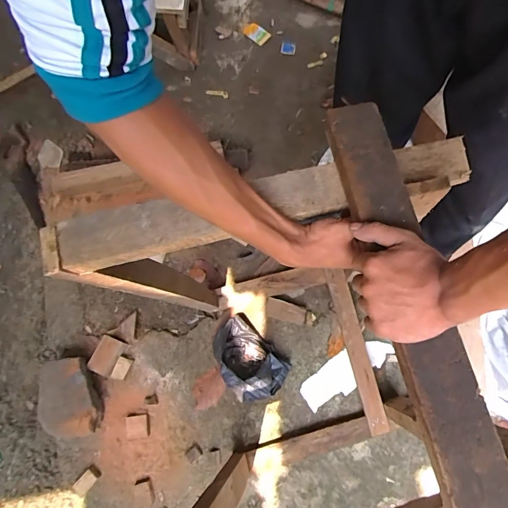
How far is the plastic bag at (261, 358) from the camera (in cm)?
102.1
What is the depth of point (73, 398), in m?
0.931
